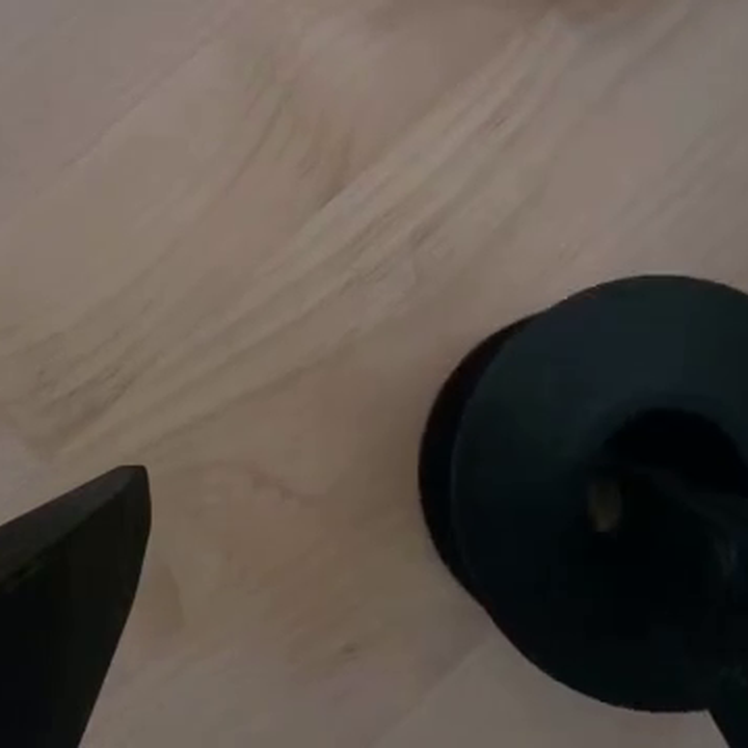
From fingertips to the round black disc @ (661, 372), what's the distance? 2.0 inches.
